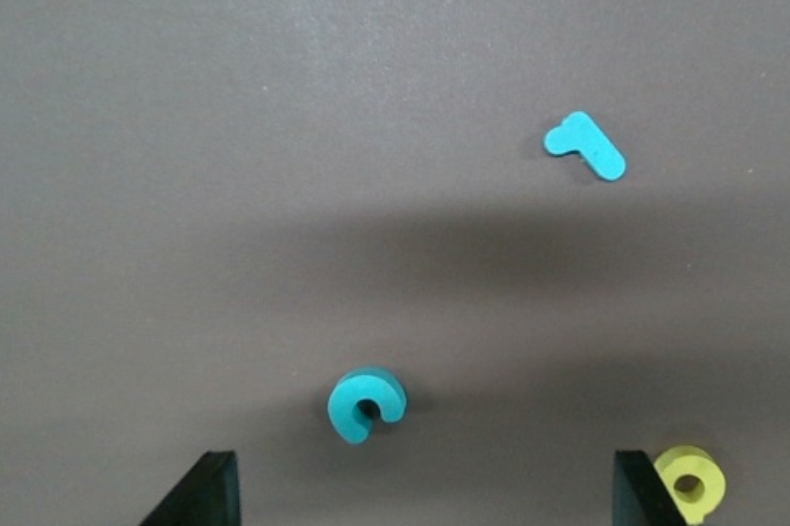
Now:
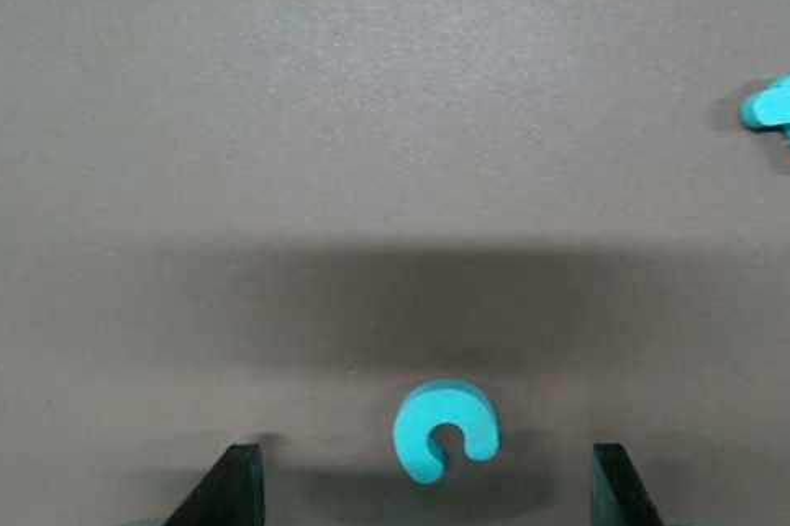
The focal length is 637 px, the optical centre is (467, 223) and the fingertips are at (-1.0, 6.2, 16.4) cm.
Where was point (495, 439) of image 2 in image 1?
[401, 407]
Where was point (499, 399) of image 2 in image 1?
[402, 376]
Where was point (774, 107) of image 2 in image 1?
[561, 140]
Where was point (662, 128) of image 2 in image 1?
[489, 163]
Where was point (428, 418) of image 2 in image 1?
[353, 396]
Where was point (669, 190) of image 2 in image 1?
[504, 200]
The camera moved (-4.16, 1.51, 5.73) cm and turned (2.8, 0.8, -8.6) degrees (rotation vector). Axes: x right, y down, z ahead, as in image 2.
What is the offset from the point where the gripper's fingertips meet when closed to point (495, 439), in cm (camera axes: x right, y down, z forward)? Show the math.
Same point in image 1: (401, 407)
Lens distortion: small
With the camera's turn undone = (401, 407) rotated by (-2.8, -0.8, 8.6) degrees = (361, 429)
Parallax in x = 361 - 495 = -134 px
Pixels from centre = 361 - 467 = -106 px
Depth = (focal length × move right - pixels from centre × move ahead) / parallax = (637 × (-4.16) - (-106) × 5.73) / (-134) = (-2649.92 - (-607.38)) / (-134) = -2042.54 / (-134) = 15.2 cm
Right of the camera = (x - centre x) × depth / focal length = (495 - 467) × 15.2 / 637 = 0.7 cm
Down from the camera = (y - centre y) × depth / focal length = (439 - 223) × 15.2 / 637 = 5.2 cm
Offset = (right, down, depth) - fingertips = (0.7, 5.2, 15.2) - (-1.0, 6.2, 16.4) = (1.7, -1.0, -1.2) cm
If I closed now, would that point be between the fingertips? maybe
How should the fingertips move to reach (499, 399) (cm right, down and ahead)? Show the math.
Same point in image 1: (402, 376)
Lens distortion: small
With the camera's turn undone = (402, 376) rotated by (-2.8, -0.8, 8.6) degrees = (367, 397)
Parallax in x = 367 - 499 = -132 px
Pixels from centre = 367 - 467 = -100 px
Depth = (focal length × move right - pixels from centre × move ahead) / parallax = (637 × (-4.16) - (-100) × 5.73) / (-132) = (-2649.92 - (-573)) / (-132) = -2076.92 / (-132) = 15.7 cm
Right of the camera = (x - centre x) × depth / focal length = (499 - 467) × 15.7 / 637 = 0.8 cm
Down from the camera = (y - centre y) × depth / focal length = (399 - 223) × 15.7 / 637 = 4.3 cm
Offset = (right, down, depth) - fingertips = (0.8, 4.3, 15.7) - (-1.0, 6.2, 16.4) = (1.8, -1.9, -0.7) cm
If I closed now, would that point be between the fingertips? no
